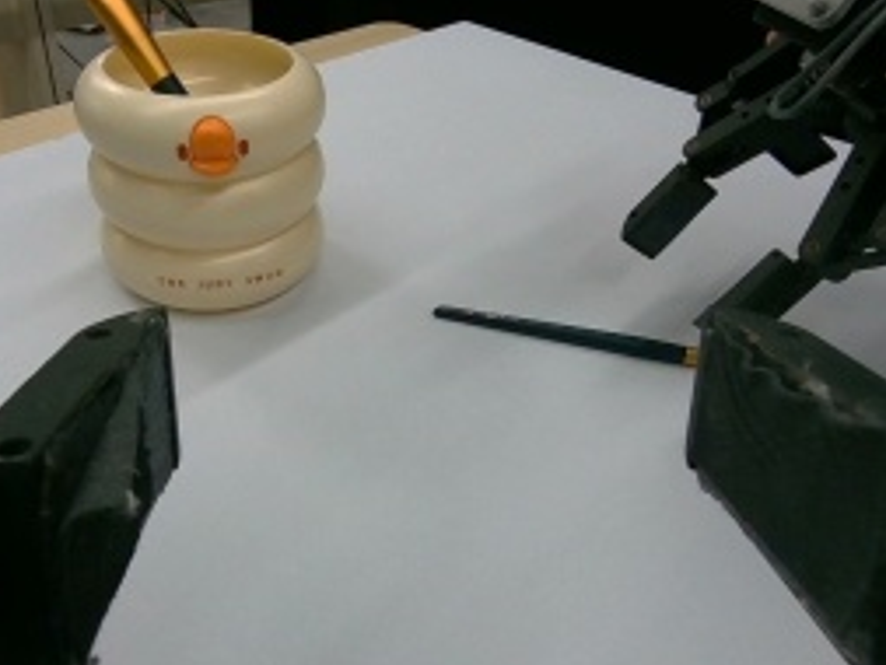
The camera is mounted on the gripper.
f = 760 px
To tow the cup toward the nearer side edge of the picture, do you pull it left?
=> Yes.
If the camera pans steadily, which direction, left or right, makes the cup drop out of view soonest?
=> Right.
